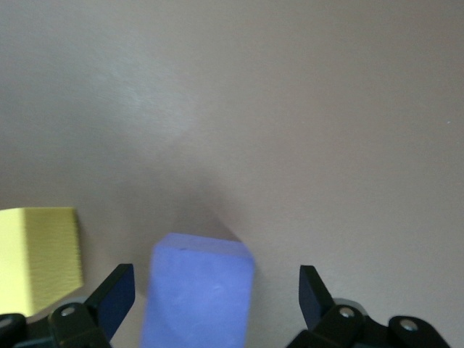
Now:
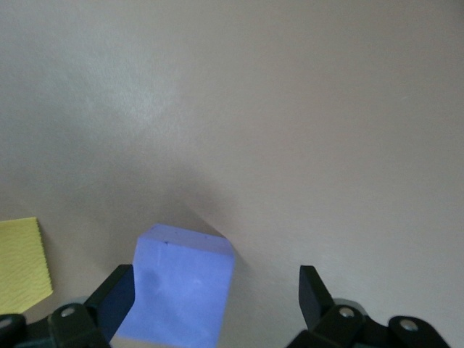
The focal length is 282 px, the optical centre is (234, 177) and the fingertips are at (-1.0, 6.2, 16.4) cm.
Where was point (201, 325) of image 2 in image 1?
[226, 332]
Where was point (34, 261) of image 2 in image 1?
[68, 251]
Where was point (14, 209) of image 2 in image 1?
[55, 196]
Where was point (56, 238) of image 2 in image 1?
[91, 231]
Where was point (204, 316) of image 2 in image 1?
[230, 323]
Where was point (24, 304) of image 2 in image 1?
[58, 292]
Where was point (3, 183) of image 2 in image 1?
[47, 171]
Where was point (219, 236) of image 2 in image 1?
[236, 241]
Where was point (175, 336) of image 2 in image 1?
[200, 342]
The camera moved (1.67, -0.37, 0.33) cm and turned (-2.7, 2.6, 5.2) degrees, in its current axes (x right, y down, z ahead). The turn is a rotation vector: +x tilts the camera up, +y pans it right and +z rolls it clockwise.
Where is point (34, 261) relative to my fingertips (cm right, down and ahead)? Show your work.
Match in image 1: (68, 251)
Lens distortion: small
With the camera's turn undone = (68, 251) rotated by (2.7, -2.6, -5.2) degrees = (60, 254)
Disparity in x = 60 - 34 = 26 px
Pixels from centre = 60 - 234 = -174 px
Depth = (focal length · move right - pixels from centre · move ahead) / disparity = (282 · 1.67 - (-174) · 0.33) / 26 = (470.94 - (-57.42)) / 26 = 528.36 / 26 = 20.3 cm
Right of the camera ≈ -14.6 cm
Down from the camera ≈ 6.1 cm
From the fingertips = (right, down, depth) - fingertips = (-14.6, 6.1, 20.3) - (-1.0, 6.2, 16.4) = (-13.6, -0.1, 3.9) cm
Would the fingertips close on that exact spot? no
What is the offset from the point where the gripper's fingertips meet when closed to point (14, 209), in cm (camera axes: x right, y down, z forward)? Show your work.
Match in image 1: (55, 196)
Lens distortion: small
With the camera's turn undone = (55, 196) rotated by (2.7, -2.6, -5.2) degrees = (39, 200)
Disparity in x = 39 - 14 = 25 px
Pixels from centre = 39 - 234 = -195 px
Depth = (focal length · move right - pixels from centre · move ahead) / disparity = (282 · 1.67 - (-195) · 0.33) / 25 = (470.94 - (-64.35)) / 25 = 535.29 / 25 = 21.4 cm
Right of the camera ≈ -16.9 cm
Down from the camera ≈ 2.5 cm
From the fingertips = (right, down, depth) - fingertips = (-16.9, 2.5, 21.4) - (-1.0, 6.2, 16.4) = (-15.9, -3.7, 5.0) cm
Would the fingertips close on that exact spot? no
